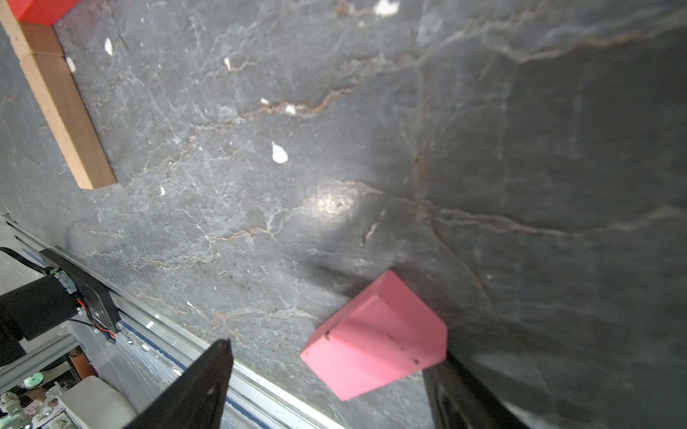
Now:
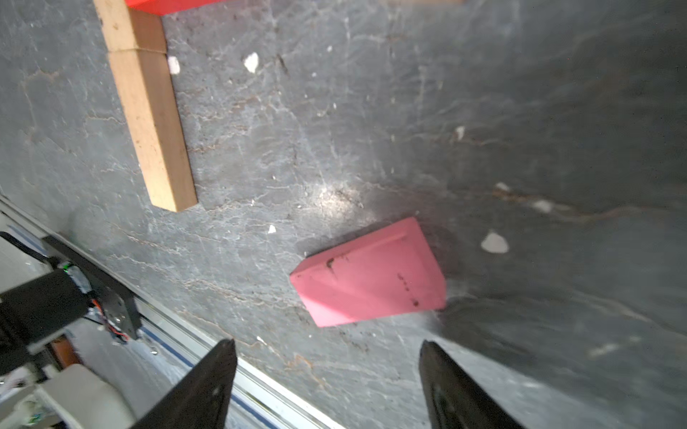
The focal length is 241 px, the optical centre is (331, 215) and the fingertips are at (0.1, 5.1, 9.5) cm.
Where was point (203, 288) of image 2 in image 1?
[144, 265]
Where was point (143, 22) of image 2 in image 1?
[36, 31]
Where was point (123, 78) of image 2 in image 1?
[32, 80]
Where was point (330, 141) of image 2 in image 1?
[167, 97]
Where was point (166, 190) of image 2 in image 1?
[82, 170]
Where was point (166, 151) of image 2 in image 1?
[74, 136]
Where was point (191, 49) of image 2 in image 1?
[75, 47]
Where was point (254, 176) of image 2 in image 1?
[138, 145]
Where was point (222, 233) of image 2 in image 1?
[138, 206]
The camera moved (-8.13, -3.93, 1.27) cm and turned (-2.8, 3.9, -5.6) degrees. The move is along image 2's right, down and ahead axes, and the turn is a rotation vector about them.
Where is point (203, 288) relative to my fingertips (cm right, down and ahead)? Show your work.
In image 1: (144, 265)
Lens distortion: small
With the camera's turn undone = (144, 265) rotated by (2.8, -3.9, 5.6) degrees = (114, 235)
Shift in x = 114 − 203 = -89 px
Pixels from centre = 114 − 331 = -217 px
Depth = (focal length × move right − pixels from centre × move ahead) / shift = (241 × (-8.13) − (-217) × 1.27) / (-89) = (-1959.33 − (-275.59)) / (-89) = -1683.74 / (-89) = 18.9 cm
Right of the camera ≈ -10.0 cm
Down from the camera ≈ 5.4 cm
Offset = (right, down, depth) − fingertips = (-10.0, 5.4, 18.9) − (0.1, 5.1, 9.5) = (-10.1, 0.3, 9.4) cm
If I closed now, would that point be between the fingertips? no
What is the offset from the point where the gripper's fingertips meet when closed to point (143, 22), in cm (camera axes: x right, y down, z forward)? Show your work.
In image 1: (36, 31)
Lens distortion: small
With the camera's turn undone = (36, 31) rotated by (2.8, -3.9, 5.6) degrees = (-1, -40)
Shift in x = -1 − 143 = -144 px
Pixels from centre = -1 − 331 = -332 px
Depth = (focal length × move right − pixels from centre × move ahead) / shift = (241 × (-8.13) − (-332) × 1.27) / (-144) = (-1959.33 − (-421.64)) / (-144) = -1537.69 / (-144) = 10.7 cm
Right of the camera ≈ -8.4 cm
Down from the camera ≈ -8.0 cm
Offset = (right, down, depth) − fingertips = (-8.4, -8.0, 10.7) − (0.1, 5.1, 9.5) = (-8.5, -13.1, 1.2) cm
If I closed now, would that point be between the fingertips? no
